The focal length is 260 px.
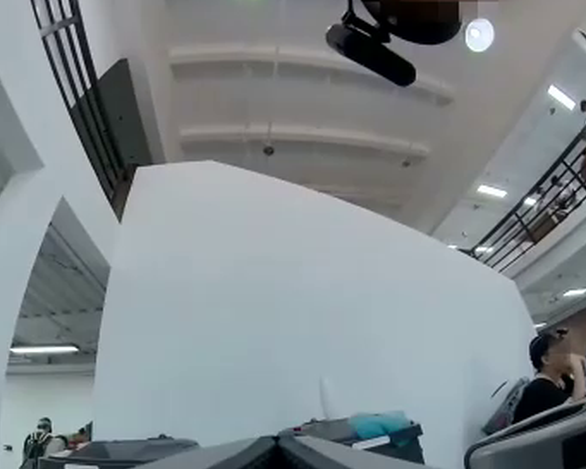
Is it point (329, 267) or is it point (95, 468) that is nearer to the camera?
point (95, 468)

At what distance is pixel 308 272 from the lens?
213.5 cm

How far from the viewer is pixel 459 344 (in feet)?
6.256

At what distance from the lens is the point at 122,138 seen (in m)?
4.281

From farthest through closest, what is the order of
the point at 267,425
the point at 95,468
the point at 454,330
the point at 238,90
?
the point at 238,90
the point at 454,330
the point at 267,425
the point at 95,468

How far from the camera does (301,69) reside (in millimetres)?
5112

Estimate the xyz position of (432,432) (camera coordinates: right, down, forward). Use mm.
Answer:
(1046, 1338, 1382)

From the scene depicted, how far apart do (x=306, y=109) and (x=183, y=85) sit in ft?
8.396

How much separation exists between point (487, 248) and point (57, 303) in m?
8.525

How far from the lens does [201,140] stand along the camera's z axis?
565.3 cm

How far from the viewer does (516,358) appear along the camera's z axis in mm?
1906

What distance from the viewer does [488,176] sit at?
630.6 cm

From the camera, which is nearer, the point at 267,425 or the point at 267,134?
the point at 267,425

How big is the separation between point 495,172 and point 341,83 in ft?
15.022

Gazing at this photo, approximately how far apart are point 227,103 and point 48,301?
15.883ft

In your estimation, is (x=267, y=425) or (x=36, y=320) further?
(x=36, y=320)

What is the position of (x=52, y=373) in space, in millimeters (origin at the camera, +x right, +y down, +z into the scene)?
(-4639, 2330, 3297)

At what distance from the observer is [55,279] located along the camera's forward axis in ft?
7.145

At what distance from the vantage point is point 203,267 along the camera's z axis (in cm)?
200.5

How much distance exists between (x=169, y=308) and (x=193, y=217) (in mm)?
944

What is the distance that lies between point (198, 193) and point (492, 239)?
6.612 m

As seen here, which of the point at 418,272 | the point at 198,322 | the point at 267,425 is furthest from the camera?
the point at 418,272

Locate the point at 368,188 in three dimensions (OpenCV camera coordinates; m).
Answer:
(2.111, -1.349, 7.448)
